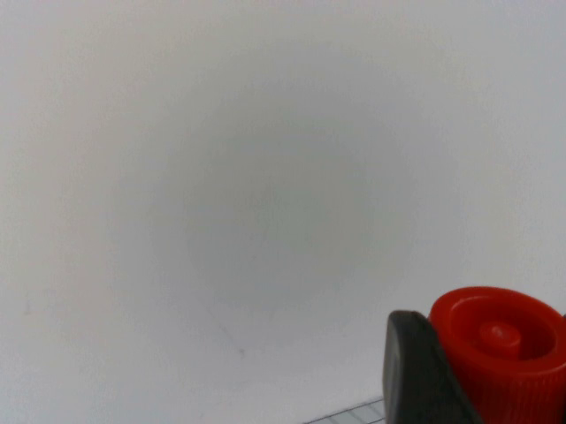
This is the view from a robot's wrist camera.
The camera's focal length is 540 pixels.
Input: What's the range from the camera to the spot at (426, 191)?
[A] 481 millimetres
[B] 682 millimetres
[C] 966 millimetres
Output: B
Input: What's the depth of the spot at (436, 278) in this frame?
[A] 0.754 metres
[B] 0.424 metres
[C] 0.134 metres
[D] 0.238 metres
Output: A
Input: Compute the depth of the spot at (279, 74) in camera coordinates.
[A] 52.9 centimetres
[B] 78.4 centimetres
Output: A
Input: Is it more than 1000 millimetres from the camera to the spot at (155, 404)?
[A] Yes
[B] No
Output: B
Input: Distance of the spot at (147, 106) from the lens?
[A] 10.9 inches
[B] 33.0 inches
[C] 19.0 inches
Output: C
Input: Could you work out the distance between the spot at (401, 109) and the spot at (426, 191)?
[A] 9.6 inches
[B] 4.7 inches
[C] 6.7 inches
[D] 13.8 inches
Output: B
